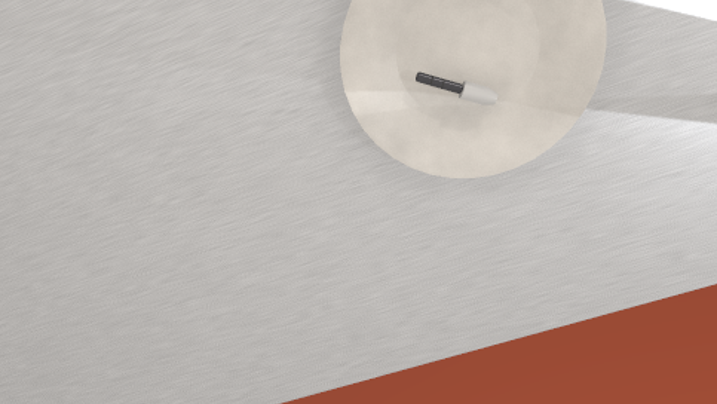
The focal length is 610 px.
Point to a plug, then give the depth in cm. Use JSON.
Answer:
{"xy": [462, 89], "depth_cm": 38.2}

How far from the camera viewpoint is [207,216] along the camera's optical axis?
44.0cm

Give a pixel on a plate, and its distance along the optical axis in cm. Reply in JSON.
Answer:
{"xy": [477, 33], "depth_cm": 37.5}

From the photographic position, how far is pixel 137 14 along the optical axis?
0.379 m

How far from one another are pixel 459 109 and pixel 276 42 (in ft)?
0.408

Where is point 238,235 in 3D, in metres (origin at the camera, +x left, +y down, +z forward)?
(0.088, 0.024, 0.446)

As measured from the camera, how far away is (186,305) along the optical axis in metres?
0.474

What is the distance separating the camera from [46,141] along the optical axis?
418 mm

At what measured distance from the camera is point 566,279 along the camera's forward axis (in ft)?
1.492

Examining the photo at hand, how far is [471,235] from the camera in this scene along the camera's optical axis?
1.446 ft

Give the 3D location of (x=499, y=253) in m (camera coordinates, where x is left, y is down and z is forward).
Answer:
(-0.102, 0.037, 0.446)

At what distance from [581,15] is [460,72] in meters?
0.076

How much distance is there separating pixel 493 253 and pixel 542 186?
0.061 m

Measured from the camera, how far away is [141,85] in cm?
39.9

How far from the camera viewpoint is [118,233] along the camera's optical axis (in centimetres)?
44.8

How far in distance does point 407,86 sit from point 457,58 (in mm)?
36
